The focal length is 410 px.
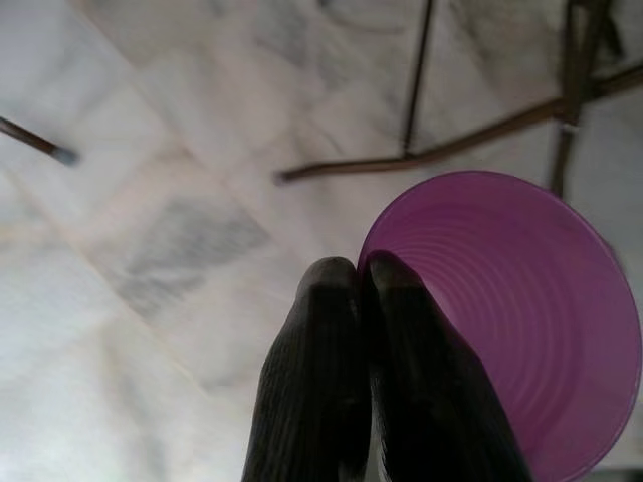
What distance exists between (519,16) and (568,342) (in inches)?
37.46

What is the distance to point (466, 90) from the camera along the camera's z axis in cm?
81.5

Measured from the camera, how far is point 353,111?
0.80m

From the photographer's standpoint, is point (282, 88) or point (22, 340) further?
point (282, 88)

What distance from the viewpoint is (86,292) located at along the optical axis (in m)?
0.66

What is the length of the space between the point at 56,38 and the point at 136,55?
0.527ft

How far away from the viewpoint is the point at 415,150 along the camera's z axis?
78.9cm

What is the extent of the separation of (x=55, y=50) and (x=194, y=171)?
384 millimetres

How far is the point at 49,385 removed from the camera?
2.032 feet

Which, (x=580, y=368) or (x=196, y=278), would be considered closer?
(x=580, y=368)

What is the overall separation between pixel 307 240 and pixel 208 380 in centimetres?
27.9

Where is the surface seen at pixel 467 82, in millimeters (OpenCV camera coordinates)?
(287, -317, 819)

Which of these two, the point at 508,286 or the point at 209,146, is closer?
the point at 508,286

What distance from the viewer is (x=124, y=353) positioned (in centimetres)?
63.9

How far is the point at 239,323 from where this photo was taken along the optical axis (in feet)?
2.17

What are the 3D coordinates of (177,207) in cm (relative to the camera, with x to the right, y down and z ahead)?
(-26.1, -5.9, 72.4)

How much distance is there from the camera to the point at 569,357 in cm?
11.7

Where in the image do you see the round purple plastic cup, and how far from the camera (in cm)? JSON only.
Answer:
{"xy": [523, 321], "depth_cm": 13.1}
